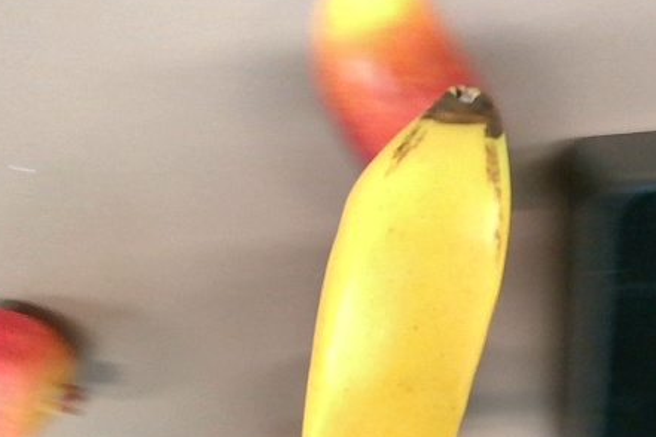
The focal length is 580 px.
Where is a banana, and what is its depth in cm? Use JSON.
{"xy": [417, 256], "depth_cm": 10.8}
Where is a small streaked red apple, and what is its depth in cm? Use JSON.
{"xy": [3, 361], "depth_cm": 30.2}
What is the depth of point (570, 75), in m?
0.288
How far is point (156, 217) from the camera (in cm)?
31.8
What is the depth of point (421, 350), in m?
0.112
